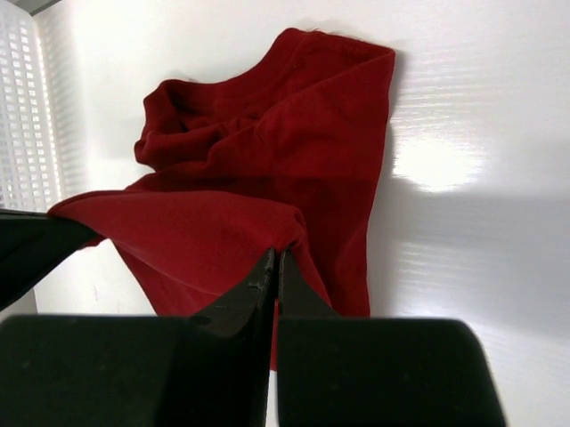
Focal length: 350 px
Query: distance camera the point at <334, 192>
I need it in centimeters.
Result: 23.4 centimeters
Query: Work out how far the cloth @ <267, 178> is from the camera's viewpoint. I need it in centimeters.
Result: 25.6 centimeters
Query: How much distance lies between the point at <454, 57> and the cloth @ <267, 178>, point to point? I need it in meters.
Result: 0.140 meters
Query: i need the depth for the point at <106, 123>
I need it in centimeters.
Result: 39.1 centimeters
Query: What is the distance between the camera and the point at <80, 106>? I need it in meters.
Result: 0.417 meters
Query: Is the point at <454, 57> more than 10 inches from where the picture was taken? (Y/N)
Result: N
